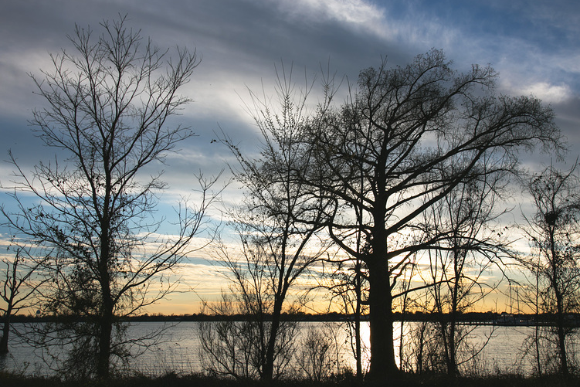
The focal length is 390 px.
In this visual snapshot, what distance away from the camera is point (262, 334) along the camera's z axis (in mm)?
7764

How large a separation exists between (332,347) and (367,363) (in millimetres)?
1288

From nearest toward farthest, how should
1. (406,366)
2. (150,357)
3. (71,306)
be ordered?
(71,306) → (406,366) → (150,357)

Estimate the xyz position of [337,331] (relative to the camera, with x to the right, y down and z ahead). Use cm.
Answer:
(146, 428, 1195)

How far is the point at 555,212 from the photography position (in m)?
12.7

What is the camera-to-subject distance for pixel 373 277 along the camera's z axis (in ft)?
35.4

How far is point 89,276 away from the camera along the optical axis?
26.1 feet

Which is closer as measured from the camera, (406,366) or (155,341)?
(155,341)

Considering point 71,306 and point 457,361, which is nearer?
point 71,306

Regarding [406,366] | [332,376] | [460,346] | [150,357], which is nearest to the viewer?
[332,376]

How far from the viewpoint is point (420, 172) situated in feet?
42.8

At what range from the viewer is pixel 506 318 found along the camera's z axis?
18.2m

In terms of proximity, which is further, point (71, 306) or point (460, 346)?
point (460, 346)

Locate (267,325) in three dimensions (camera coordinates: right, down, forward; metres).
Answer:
(-0.48, 2.84, 8.29)

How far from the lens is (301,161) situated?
8.52m

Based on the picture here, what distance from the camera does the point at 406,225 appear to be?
1280cm

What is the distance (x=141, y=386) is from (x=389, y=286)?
7374 mm

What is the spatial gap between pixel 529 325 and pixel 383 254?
823 cm

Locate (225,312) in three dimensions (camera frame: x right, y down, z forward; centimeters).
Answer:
(-160, 294, 953)

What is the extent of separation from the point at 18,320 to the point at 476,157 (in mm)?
13150

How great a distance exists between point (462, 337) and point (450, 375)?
3.76m

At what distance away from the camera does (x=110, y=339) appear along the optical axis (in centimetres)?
795

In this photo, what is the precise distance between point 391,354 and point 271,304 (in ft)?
18.9
